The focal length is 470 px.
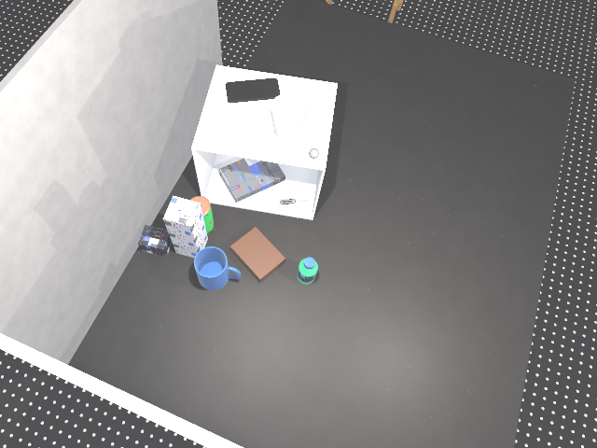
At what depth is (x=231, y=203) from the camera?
1.426m

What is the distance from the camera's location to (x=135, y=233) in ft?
6.958

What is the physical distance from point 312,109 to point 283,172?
0.931ft

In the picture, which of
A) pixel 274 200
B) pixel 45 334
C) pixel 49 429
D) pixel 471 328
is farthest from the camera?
pixel 49 429

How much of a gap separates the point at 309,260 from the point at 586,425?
163.7cm

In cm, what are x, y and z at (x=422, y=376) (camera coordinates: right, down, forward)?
(32.2, 39.9, 125.3)

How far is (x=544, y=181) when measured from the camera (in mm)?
1561

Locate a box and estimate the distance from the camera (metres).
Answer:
(186, 226), 1.151 metres

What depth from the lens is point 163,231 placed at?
4.310 ft

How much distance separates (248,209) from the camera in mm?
1427

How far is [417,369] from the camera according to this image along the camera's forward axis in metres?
1.261

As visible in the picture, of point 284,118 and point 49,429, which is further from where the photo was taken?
point 49,429

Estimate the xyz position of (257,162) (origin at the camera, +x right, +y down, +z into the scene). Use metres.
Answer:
(-0.128, -0.192, 1.469)

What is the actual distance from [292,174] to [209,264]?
394 millimetres

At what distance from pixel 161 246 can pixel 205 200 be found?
18.0 centimetres

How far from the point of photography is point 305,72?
1691 mm

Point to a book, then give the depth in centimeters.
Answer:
(250, 177), 144.2 centimeters

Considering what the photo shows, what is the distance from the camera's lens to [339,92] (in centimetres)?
166.0

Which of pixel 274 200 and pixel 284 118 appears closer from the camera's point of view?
pixel 284 118
